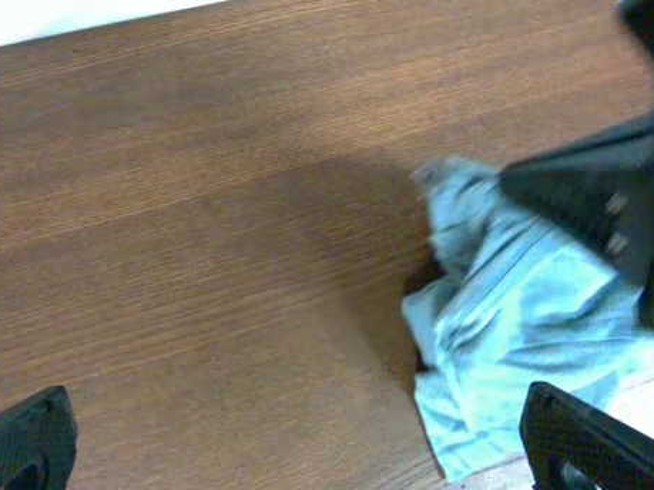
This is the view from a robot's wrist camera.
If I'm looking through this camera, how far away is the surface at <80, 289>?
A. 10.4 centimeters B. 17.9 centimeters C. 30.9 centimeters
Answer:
C. 30.9 centimeters
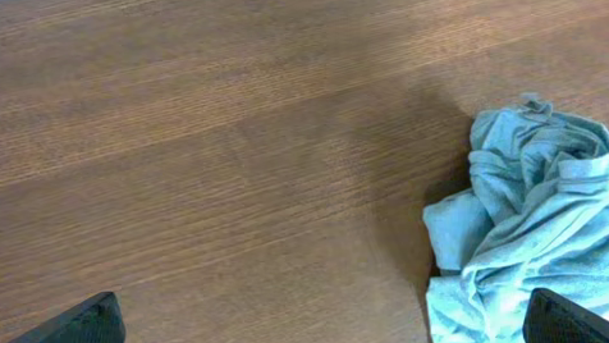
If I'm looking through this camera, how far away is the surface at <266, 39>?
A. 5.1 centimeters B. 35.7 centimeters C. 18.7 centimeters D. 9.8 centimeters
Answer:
B. 35.7 centimeters
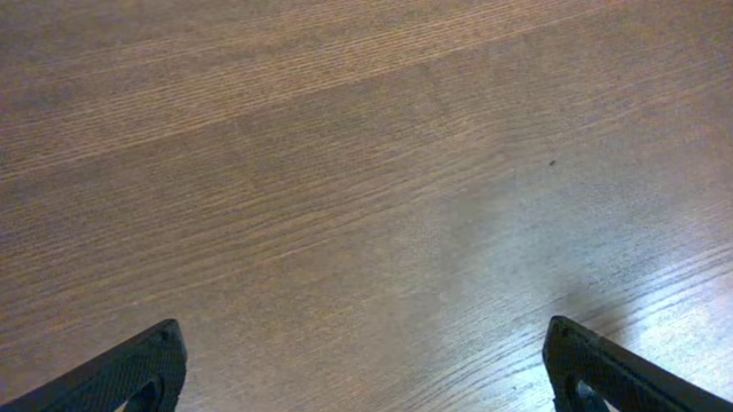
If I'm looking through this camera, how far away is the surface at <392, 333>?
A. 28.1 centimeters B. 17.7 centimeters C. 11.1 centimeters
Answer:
A. 28.1 centimeters
